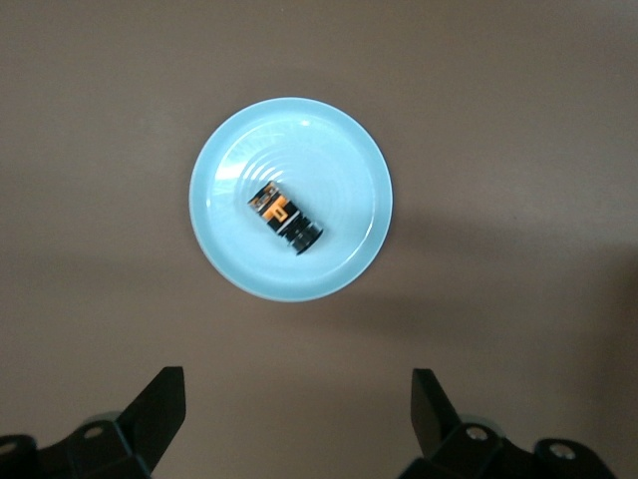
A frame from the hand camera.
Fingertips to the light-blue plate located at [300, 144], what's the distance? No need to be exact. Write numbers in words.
Twenty-five centimetres.

